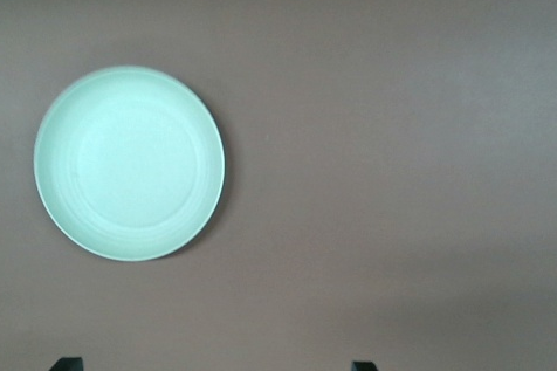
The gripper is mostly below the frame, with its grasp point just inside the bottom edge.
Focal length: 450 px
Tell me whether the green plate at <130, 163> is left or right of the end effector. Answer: Left.
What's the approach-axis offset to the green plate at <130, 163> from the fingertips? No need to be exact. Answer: 40 cm.
